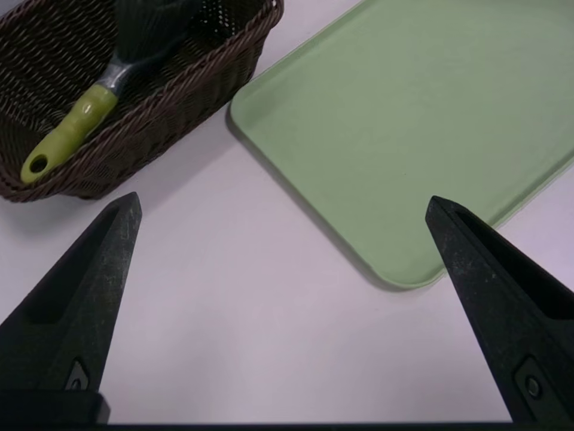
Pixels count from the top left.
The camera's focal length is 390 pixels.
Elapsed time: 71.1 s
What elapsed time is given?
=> The elapsed time given is 71.1 s.
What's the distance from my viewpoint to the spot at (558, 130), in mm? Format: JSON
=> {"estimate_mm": 373}
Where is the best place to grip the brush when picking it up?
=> By its handle, not the bristles.
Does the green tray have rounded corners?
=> Yes, the tray's visible corners are rounded.
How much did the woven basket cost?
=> I can't tell the basket's price from a photo.
